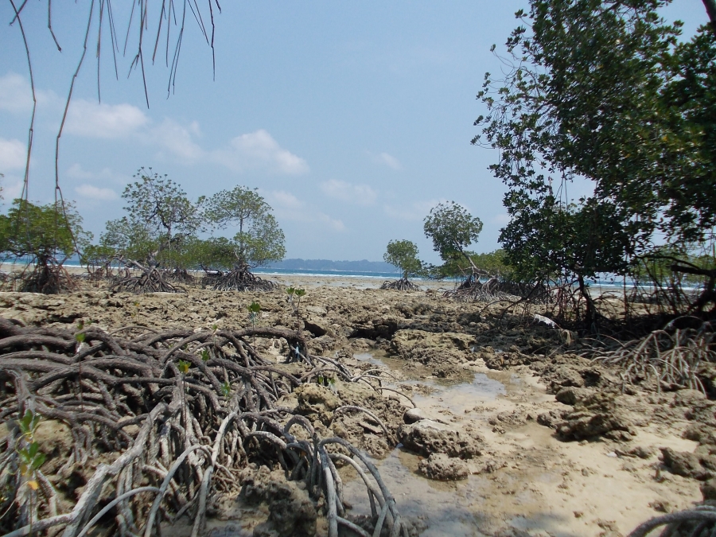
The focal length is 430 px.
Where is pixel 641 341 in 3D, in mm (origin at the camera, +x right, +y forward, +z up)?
(4186, 6289, -1080)

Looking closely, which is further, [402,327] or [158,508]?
[402,327]

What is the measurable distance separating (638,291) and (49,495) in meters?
9.17

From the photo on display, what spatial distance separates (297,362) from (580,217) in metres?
6.22

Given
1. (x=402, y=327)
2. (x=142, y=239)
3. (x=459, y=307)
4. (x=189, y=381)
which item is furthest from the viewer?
(x=142, y=239)

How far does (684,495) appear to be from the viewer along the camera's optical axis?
2785mm

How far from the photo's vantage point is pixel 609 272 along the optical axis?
8.04 metres

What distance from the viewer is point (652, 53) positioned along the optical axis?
716cm

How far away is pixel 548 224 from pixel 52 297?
10.5 m

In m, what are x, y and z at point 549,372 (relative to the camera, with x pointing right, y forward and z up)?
(2.70, 6.00, -1.47)

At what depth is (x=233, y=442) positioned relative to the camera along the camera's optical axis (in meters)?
2.96

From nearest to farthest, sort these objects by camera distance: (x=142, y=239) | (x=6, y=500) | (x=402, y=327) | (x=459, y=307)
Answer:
(x=6, y=500), (x=402, y=327), (x=459, y=307), (x=142, y=239)

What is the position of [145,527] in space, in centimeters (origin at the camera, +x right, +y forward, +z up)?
(-105, 211, -129)

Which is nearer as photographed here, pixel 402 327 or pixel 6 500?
pixel 6 500

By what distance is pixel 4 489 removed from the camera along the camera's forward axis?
195 cm

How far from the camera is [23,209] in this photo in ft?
3.01

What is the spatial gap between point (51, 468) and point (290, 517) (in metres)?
1.30

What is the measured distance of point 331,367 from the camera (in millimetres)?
4922

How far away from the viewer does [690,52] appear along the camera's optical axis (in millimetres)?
6504

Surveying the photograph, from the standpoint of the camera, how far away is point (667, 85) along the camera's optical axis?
6.88 m

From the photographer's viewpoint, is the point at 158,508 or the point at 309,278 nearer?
the point at 158,508

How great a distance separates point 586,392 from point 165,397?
429cm

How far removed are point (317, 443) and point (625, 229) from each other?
23.8 feet
